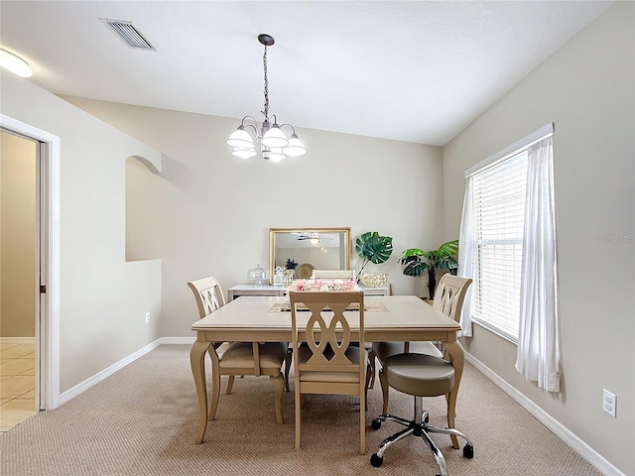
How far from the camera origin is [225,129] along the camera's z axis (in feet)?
14.3

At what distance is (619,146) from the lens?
174 centimetres

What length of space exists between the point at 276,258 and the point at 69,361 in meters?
2.31

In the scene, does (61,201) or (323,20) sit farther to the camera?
(61,201)

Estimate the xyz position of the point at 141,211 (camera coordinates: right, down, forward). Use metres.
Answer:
(-2.28, -0.34, 4.32)

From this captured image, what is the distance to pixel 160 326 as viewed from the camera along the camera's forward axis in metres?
4.32

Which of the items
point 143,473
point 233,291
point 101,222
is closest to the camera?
point 143,473

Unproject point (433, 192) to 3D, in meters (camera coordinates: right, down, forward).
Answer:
(1.51, -0.59, 4.38)

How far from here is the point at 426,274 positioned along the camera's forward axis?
436 centimetres

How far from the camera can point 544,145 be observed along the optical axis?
230 centimetres

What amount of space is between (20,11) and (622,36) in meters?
3.94

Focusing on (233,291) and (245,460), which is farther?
(233,291)

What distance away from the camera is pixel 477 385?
118 inches

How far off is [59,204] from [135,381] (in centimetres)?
173

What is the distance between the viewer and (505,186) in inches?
115

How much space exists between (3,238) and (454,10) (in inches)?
216

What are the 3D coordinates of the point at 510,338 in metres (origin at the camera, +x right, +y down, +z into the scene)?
(1.60, 0.83, 2.76)

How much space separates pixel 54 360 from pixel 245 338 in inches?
68.7

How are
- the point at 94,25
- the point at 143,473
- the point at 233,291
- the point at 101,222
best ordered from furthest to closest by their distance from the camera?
the point at 233,291
the point at 101,222
the point at 94,25
the point at 143,473

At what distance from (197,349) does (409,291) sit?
9.82 ft

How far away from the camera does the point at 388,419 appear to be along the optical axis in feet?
7.57

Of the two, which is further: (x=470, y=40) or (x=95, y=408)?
(x=95, y=408)

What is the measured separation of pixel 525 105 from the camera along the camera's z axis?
2.53 m
